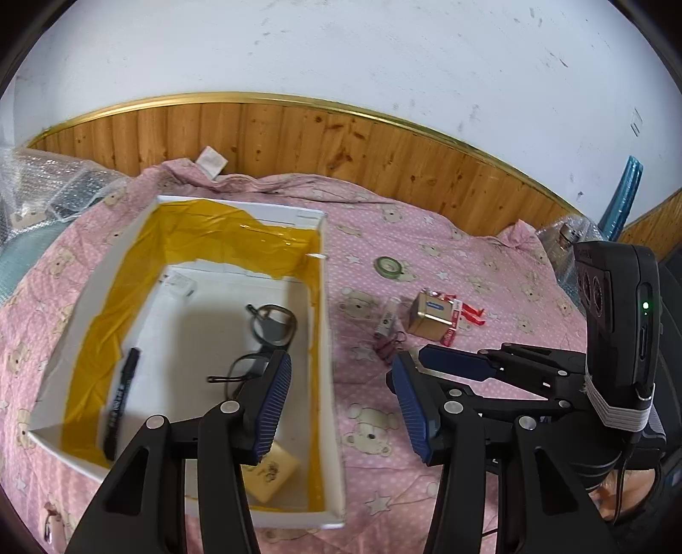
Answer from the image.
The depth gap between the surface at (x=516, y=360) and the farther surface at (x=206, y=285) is 186 mm.
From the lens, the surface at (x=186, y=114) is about 399 mm away.
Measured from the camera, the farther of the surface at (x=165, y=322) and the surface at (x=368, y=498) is the surface at (x=165, y=322).
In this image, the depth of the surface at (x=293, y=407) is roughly 251 mm.
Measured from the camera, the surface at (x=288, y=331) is 306 mm away.
